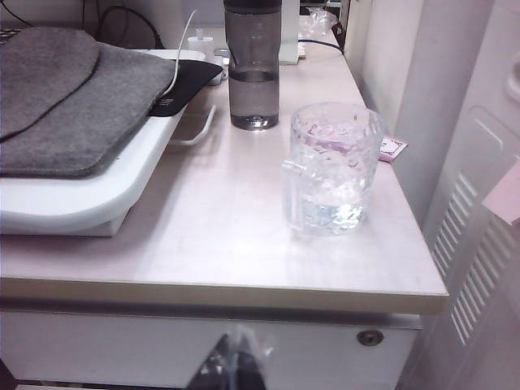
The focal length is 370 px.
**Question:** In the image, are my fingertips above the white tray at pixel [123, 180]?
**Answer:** No.

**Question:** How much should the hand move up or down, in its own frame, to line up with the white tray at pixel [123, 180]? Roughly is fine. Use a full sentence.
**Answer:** The up/down move of the end effector in its own frame that lines it up with the white tray at pixel [123, 180] is 5 cm down.

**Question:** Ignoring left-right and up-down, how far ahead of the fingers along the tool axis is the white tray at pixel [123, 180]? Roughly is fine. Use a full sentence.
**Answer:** Moving straight along its axis, the tool tip reaches the level of the white tray at pixel [123, 180] after 20 cm.

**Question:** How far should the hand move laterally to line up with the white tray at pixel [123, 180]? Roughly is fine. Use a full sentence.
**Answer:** The left/right gap between the gripper fingers and the white tray at pixel [123, 180] measures 11 cm to the left.

